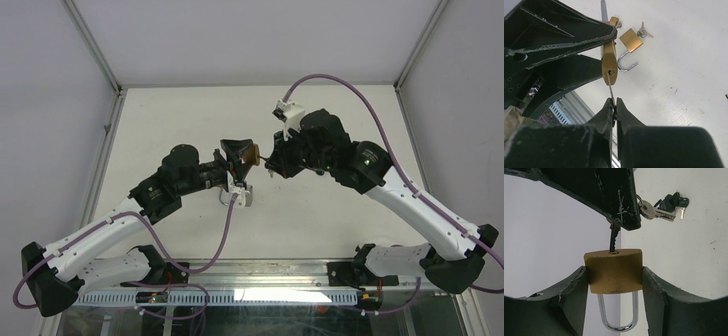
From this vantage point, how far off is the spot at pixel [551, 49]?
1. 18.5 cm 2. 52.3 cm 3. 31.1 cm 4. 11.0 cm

4. 11.0 cm

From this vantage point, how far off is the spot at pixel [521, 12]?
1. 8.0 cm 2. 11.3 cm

2. 11.3 cm

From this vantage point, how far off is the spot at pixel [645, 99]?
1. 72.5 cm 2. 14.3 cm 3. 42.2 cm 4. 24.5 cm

3. 42.2 cm

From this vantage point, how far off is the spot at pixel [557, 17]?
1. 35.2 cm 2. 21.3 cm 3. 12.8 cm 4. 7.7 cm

3. 12.8 cm

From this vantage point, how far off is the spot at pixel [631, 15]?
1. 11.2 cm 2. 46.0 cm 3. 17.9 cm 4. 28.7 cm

2. 46.0 cm

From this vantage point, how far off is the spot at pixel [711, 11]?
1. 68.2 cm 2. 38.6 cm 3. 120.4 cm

2. 38.6 cm

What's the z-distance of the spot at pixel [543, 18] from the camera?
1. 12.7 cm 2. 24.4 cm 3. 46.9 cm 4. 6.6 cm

1. 12.7 cm

